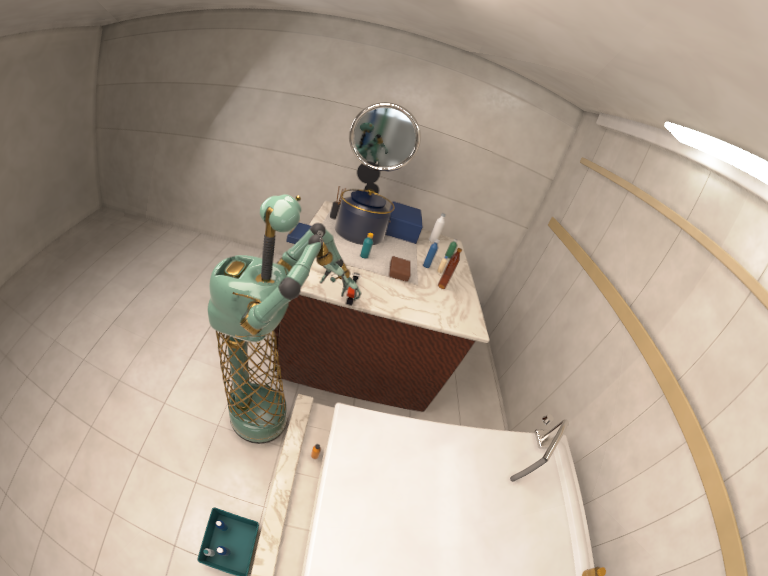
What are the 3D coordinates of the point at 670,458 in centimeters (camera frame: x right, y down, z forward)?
(139.9, 83.2, 86.5)

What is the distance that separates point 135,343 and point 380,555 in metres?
2.37

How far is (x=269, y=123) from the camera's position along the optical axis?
255.2cm

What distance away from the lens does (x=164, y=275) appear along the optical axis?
2598 millimetres

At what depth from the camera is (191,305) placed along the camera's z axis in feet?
8.03

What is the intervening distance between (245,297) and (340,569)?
1.07m

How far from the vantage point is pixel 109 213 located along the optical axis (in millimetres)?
3033

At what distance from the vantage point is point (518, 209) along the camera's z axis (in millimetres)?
2911

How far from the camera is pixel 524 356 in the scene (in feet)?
8.29

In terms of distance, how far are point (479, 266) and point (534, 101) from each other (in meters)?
1.87

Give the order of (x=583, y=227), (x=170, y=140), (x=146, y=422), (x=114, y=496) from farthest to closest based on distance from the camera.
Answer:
(x=170, y=140)
(x=583, y=227)
(x=146, y=422)
(x=114, y=496)

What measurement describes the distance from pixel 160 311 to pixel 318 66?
8.592 ft

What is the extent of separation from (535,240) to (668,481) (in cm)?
247.1

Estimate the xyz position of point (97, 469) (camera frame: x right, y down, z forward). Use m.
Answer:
(-1.829, 1.159, 1.099)

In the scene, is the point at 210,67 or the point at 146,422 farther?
the point at 210,67

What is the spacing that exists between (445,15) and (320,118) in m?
1.56

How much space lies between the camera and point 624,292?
1554 millimetres

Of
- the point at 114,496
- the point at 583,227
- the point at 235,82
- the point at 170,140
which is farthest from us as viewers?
the point at 170,140

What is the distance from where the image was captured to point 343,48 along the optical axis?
2.12 m

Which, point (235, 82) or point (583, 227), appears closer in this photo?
point (583, 227)

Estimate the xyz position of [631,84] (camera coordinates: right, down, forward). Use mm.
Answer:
(1249, -1027, 949)

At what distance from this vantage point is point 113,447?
1.27 meters

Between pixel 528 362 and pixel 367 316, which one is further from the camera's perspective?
pixel 528 362
